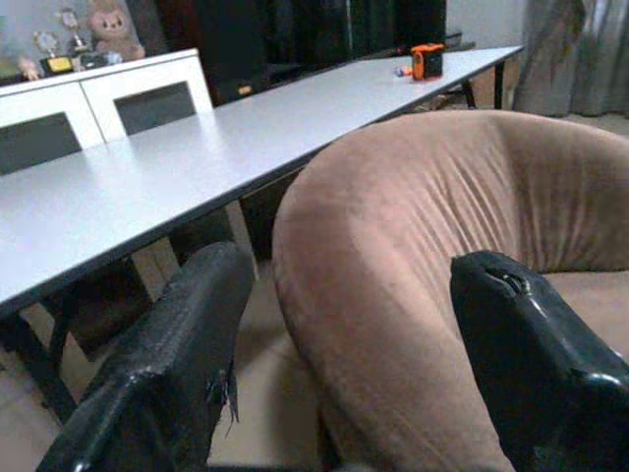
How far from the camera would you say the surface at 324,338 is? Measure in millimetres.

I'd estimate 386 mm.

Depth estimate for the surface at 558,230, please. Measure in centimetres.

Estimated at 81 cm.

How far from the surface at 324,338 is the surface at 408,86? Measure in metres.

About 0.88 m.

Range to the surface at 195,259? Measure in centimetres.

It's roughly 9 cm from the lens.

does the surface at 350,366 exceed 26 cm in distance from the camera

yes

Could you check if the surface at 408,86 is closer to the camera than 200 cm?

yes

